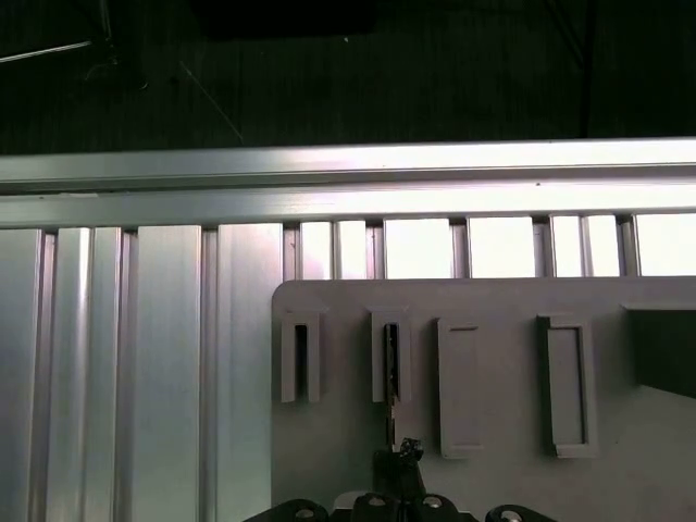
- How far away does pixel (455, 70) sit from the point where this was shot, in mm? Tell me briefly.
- Pixel (455, 70) has a depth from the camera of 1007 mm.
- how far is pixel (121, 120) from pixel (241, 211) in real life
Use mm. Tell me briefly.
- Pixel (241, 211) and pixel (121, 120) are 999 mm apart.
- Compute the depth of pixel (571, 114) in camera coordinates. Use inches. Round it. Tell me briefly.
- Pixel (571, 114) is at a depth of 39 in.
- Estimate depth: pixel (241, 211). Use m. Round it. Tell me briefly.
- Relative to the camera, pixel (241, 211) sits at a depth of 0.20 m.
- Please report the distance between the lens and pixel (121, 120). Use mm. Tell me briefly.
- The z-distance from the camera to pixel (121, 120) is 1013 mm.
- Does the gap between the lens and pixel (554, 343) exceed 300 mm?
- No
